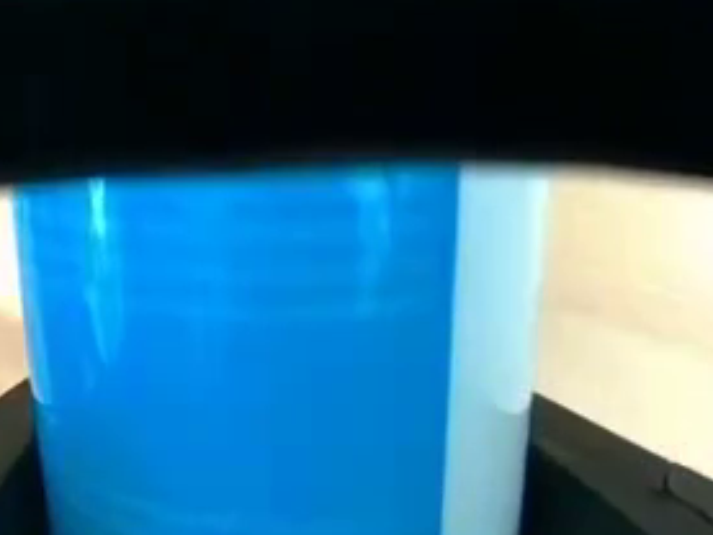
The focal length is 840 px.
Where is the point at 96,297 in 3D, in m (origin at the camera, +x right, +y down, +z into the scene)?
(-0.021, 0.002, 0.063)

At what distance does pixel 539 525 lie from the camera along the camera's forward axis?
0.084 metres

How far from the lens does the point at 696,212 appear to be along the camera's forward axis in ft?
0.548

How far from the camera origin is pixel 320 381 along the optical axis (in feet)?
0.212

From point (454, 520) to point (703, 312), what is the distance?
118 mm

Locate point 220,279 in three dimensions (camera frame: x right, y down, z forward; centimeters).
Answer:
(-1.0, 0.1, 6.2)

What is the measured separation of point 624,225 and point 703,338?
0.028 m

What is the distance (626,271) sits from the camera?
17.3 centimetres

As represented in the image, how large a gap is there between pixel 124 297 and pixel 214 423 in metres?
0.012

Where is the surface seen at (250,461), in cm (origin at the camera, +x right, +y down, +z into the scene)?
(-0.8, 1.5, 6.5)

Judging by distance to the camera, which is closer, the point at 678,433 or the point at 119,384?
the point at 119,384

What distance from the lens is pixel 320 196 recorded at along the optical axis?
0.201 ft

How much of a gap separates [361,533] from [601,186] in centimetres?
11.4

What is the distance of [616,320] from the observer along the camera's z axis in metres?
0.176

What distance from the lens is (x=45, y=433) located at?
0.072m

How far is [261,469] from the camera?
0.214 feet

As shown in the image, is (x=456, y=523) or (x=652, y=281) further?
(x=652, y=281)

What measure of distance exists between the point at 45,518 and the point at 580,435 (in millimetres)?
53

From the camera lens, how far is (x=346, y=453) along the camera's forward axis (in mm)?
66

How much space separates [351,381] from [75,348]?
0.022 m
